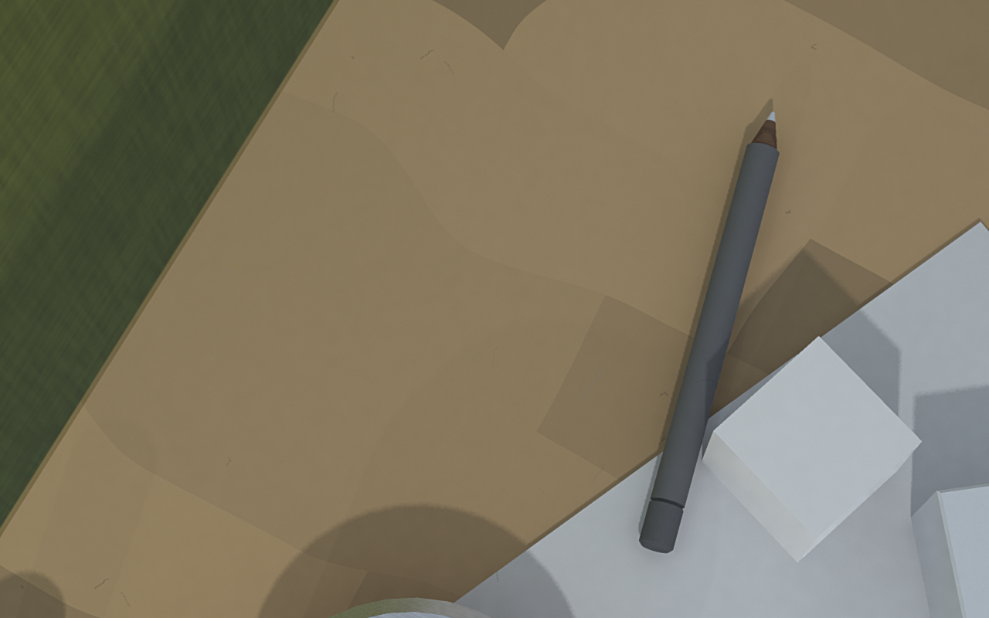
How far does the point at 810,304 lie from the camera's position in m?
0.56

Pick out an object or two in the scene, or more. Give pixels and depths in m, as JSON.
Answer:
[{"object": "cube", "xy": [808, 449], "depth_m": 0.508}]

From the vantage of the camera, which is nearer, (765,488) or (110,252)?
(765,488)

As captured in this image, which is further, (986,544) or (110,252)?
(110,252)

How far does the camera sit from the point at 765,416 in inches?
20.08

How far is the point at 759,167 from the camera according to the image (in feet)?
1.82

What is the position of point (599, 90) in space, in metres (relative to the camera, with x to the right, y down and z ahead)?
(0.029, -0.060, 0.575)

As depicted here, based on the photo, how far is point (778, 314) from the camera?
557 mm

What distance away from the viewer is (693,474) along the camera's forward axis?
53.8 cm

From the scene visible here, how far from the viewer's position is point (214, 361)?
1.822 feet

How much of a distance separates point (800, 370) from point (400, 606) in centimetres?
11.4

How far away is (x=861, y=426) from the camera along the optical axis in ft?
1.67

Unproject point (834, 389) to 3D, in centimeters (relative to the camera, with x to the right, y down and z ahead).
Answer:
(8.3, 2.0, 51.2)

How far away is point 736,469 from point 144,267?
0.61m

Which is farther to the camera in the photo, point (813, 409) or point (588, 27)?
point (588, 27)

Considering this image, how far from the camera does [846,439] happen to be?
508 mm

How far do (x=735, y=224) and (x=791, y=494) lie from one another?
83mm

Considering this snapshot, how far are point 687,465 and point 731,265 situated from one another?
55 millimetres
